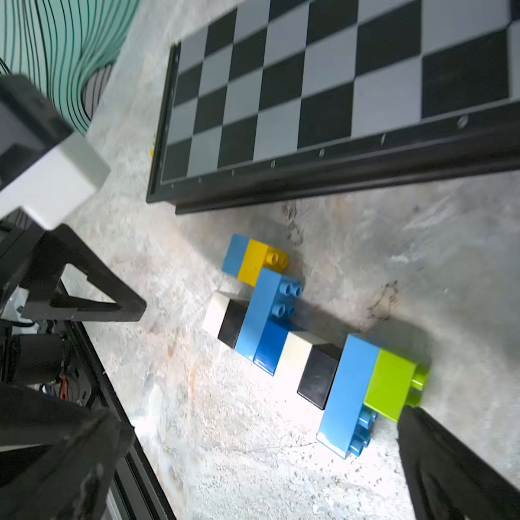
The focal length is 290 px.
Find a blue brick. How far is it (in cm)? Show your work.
Location: (347, 421)
Edge pixels: (338, 454), (371, 344)
Apparent span = sqrt((371 - 338)**2 + (454 - 344)**2) = 115 px
Physical span ~ 6.3 cm
Distance from the camera = focal length * physical span / apparent span = 290 * 6.3 / 115 = 15.9 cm
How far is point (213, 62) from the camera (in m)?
0.272
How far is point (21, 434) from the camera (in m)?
0.111
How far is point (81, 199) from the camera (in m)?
0.112
